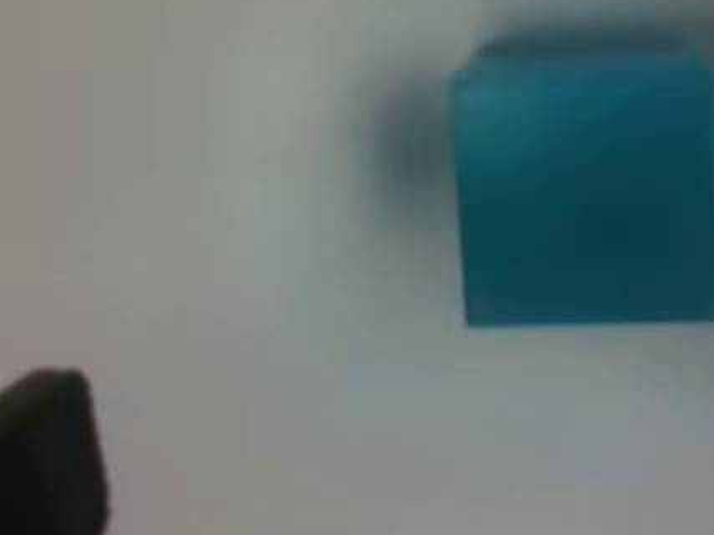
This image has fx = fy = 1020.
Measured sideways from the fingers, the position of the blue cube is 1.7 cm to the right.
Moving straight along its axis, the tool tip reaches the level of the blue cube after 4.5 cm.
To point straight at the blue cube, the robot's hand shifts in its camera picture up.
